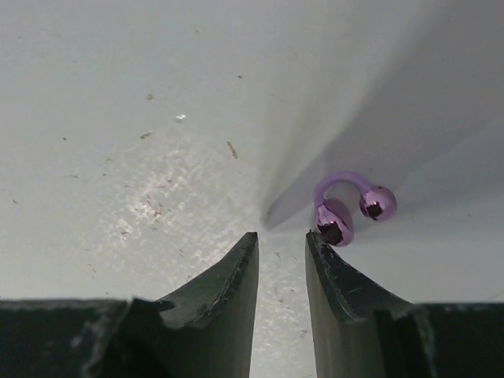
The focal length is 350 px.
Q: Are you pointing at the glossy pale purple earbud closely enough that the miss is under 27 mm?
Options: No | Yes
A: No
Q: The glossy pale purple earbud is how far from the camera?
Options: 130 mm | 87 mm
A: 130 mm
